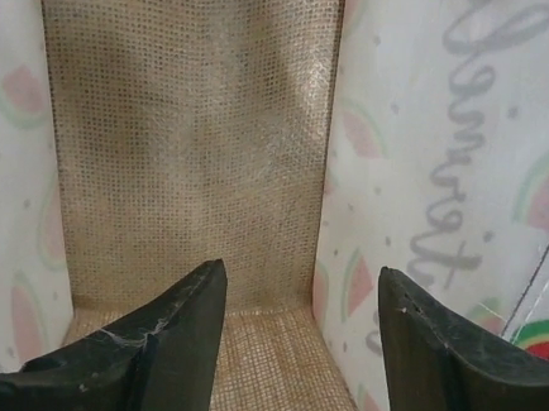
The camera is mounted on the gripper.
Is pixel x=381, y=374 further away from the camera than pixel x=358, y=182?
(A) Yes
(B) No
(B) No
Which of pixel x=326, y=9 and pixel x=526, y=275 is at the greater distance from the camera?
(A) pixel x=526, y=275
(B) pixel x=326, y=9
(B) pixel x=326, y=9
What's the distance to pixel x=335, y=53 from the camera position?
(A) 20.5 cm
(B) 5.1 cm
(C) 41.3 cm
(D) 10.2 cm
(A) 20.5 cm
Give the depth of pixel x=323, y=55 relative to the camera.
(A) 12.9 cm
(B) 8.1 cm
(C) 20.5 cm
(C) 20.5 cm
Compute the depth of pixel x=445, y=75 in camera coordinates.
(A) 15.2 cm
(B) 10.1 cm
(A) 15.2 cm
